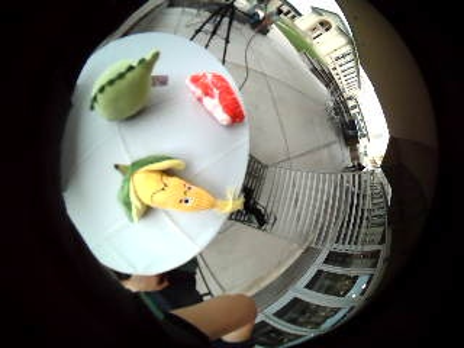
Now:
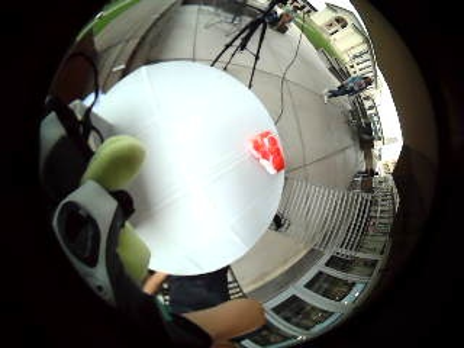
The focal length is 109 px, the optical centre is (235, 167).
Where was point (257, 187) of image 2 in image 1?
[205, 139]
